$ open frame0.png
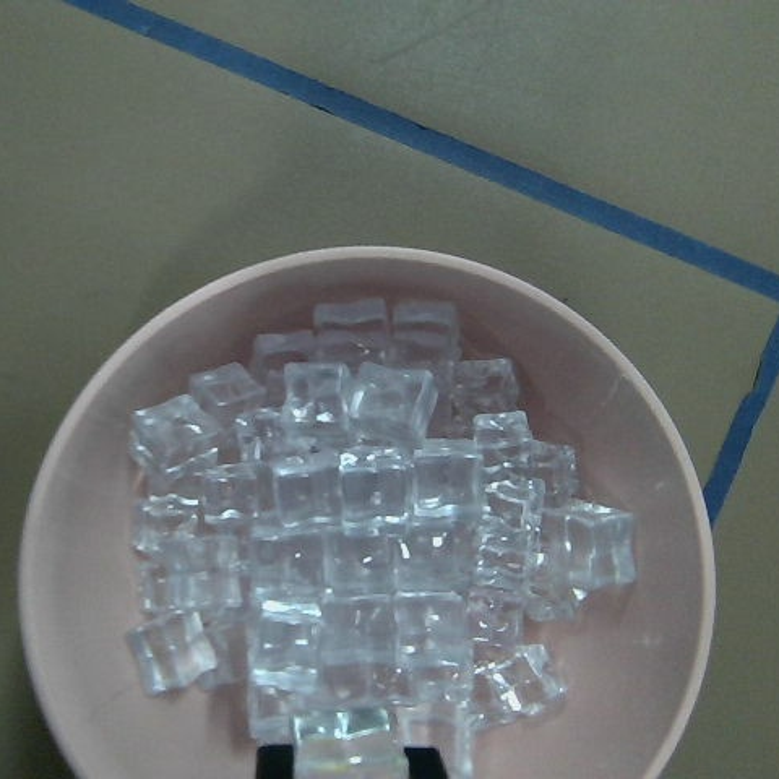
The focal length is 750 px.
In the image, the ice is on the left.
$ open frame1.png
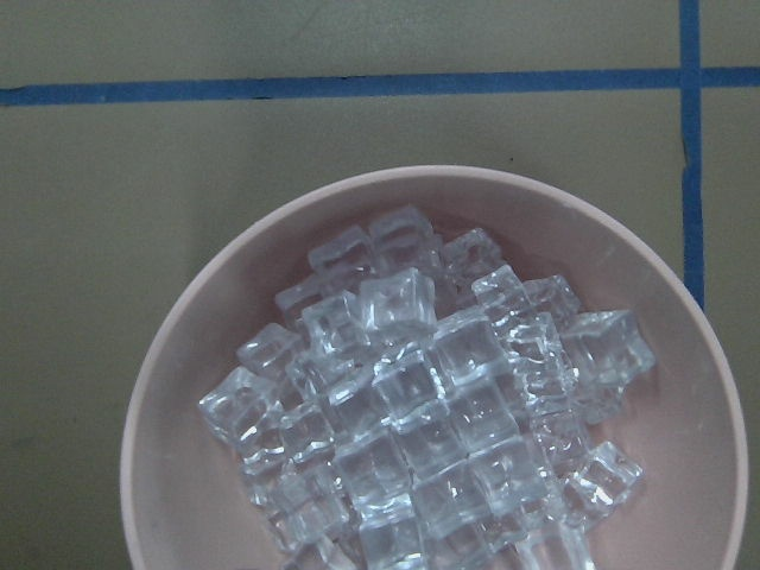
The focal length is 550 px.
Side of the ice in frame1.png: right.
